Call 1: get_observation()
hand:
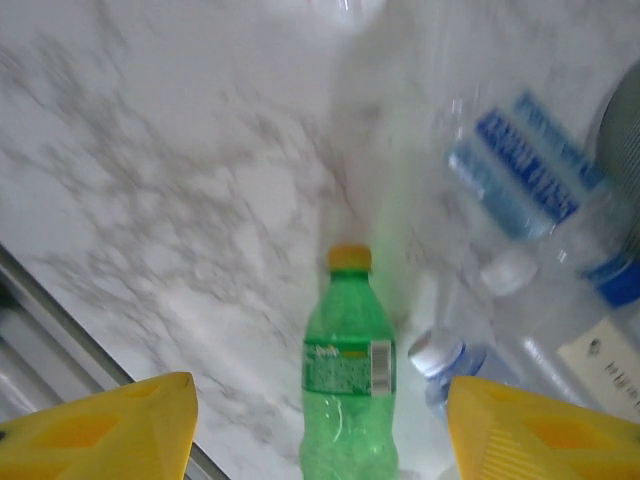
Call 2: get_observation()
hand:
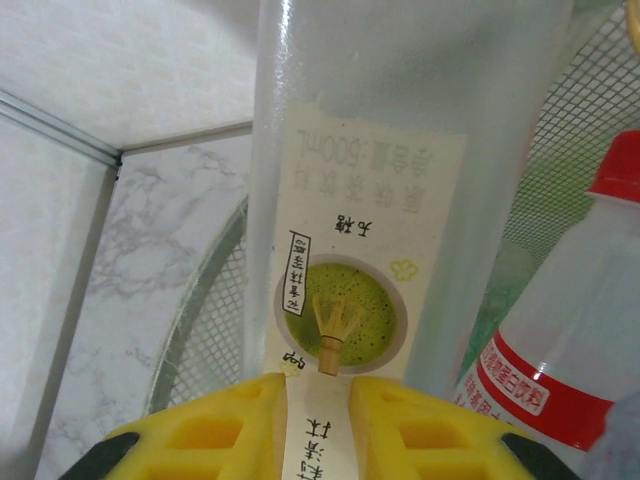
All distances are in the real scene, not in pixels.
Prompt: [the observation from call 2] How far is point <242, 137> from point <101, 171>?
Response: 36.7cm

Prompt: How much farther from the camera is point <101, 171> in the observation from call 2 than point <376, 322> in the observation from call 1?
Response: 51.5cm

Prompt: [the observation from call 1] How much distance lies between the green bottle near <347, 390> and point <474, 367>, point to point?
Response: 8.7cm

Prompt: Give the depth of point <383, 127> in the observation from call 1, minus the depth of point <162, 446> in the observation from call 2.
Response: 23.1cm

